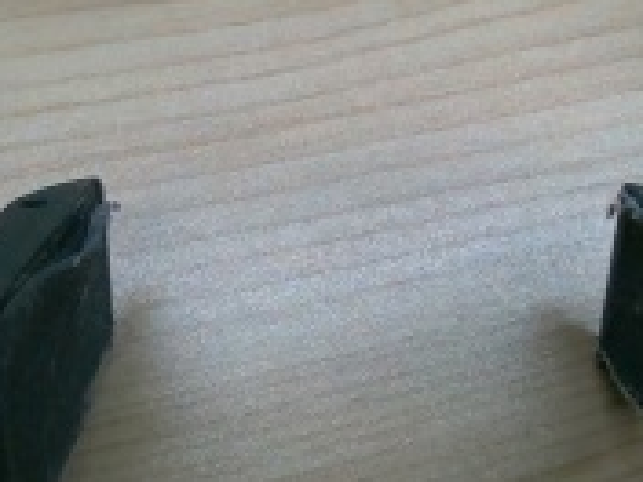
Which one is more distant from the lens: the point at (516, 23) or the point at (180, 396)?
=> point at (516, 23)
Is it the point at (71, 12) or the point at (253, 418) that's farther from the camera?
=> point at (71, 12)
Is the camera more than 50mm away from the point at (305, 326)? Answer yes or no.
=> Yes
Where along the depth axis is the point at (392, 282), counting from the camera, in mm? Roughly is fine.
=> 111
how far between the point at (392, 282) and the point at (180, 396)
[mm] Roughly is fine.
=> 32
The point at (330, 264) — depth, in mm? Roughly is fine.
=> 112
